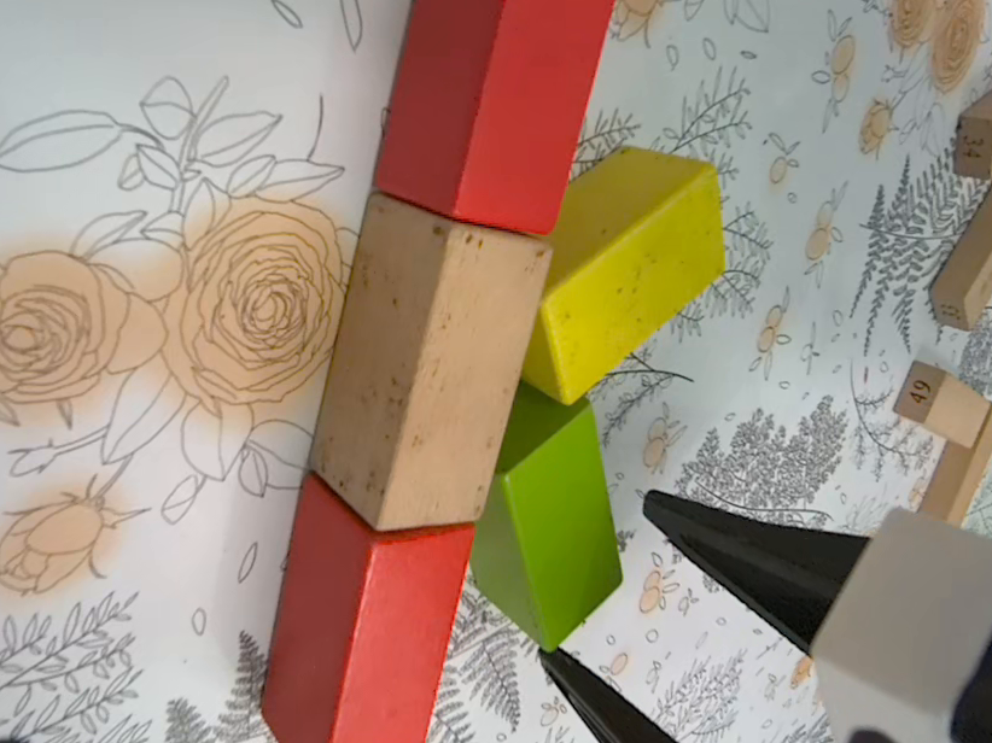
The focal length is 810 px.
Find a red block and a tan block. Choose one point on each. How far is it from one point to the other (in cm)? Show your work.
Red block: pixel (500, 51), depth ≈ 14.7 cm
Tan block: pixel (431, 358), depth ≈ 15.6 cm
Offset in the image plane ≈ 5.4 cm
Depth offset = 15.6 − 14.7 = 0.9 cm
Distance = √(offset in the image plane² + depth offset²) = √(5.4² + 0.9²) = 5.5 cm
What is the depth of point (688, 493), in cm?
28.6
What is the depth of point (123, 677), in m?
0.171
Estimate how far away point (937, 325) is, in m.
0.375
